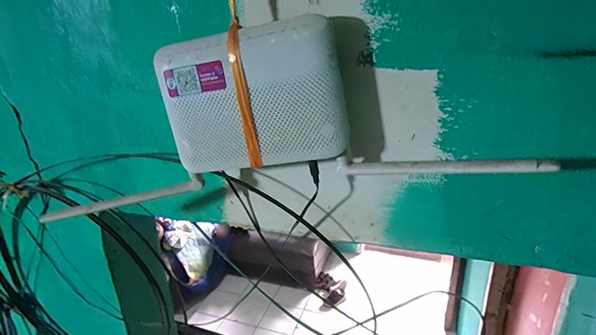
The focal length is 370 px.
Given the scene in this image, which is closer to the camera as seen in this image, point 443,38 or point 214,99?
point 443,38

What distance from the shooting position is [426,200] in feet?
1.17

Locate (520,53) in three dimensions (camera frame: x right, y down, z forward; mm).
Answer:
(172, -89, 289)

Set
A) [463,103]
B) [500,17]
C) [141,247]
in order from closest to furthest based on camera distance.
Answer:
1. [500,17]
2. [463,103]
3. [141,247]

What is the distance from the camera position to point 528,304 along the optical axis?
64.18 inches

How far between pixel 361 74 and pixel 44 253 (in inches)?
23.35

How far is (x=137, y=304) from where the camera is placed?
567 mm

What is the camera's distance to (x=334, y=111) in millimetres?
320

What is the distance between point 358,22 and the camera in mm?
317

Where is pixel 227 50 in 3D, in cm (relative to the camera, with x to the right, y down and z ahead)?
(-6.2, -10.2, 32.0)

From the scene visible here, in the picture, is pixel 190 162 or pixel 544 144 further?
pixel 190 162

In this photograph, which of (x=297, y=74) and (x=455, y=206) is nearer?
(x=297, y=74)

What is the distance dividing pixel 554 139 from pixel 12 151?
26.90 inches

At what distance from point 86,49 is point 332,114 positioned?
31.1 centimetres

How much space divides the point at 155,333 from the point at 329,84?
0.50 metres

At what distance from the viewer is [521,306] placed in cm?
170.4

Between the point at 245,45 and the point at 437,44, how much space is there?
16.0 centimetres

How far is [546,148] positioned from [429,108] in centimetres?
9.6

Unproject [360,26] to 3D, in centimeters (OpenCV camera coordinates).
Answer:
(5.4, -12.1, 31.8)

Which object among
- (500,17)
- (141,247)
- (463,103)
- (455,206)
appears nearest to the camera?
(500,17)

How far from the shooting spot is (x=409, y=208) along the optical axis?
0.36 m

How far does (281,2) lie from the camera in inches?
13.08

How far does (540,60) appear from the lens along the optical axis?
0.937 ft
